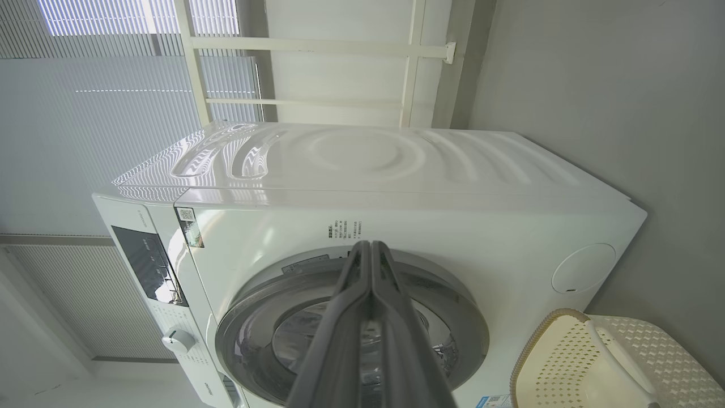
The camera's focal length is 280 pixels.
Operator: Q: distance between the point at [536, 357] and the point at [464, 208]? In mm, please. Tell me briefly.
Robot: The distance of the point at [536, 357] from the point at [464, 208] is about 358 millimetres.
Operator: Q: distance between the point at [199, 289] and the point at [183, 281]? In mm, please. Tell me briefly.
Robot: The distance of the point at [199, 289] from the point at [183, 281] is about 26 millimetres.
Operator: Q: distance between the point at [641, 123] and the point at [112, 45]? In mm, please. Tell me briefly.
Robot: The distance of the point at [641, 123] from the point at [112, 45] is about 1605 millimetres.
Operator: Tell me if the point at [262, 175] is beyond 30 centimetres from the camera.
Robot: yes
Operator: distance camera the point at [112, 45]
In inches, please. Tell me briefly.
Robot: The range from the camera to the point at [112, 45] is 39.7 inches.
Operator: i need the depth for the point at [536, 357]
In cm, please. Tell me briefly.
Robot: Relative to the camera, the point at [536, 357] sits at a depth of 49.1 centimetres.
